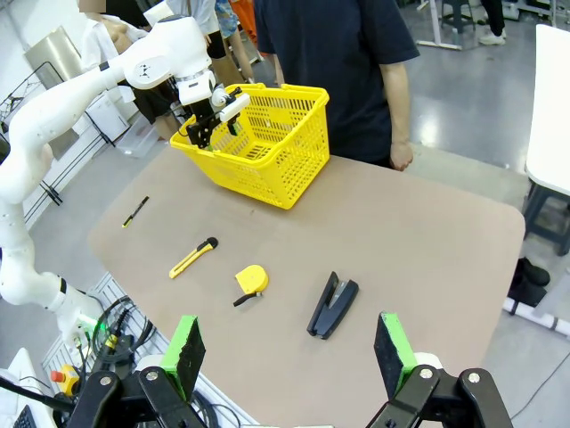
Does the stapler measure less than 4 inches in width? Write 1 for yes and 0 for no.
1
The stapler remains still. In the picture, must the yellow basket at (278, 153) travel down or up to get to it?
down
